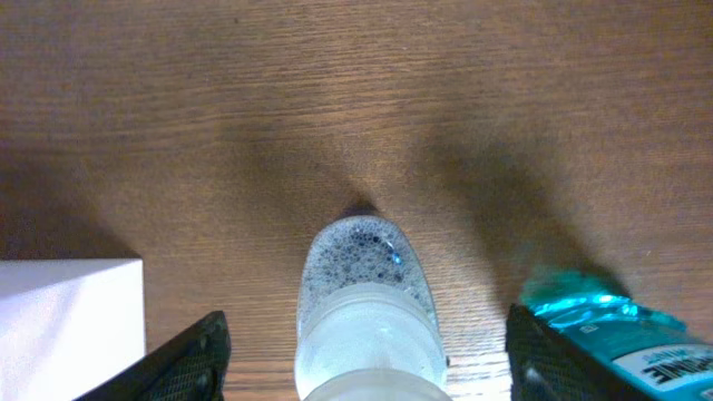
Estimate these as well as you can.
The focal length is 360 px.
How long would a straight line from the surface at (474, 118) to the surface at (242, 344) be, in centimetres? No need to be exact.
20

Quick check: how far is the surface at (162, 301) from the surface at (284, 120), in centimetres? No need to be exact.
13

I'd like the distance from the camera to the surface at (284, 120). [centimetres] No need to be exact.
22

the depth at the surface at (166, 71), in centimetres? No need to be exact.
22

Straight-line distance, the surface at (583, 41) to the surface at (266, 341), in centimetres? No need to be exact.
27

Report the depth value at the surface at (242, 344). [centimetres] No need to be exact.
22

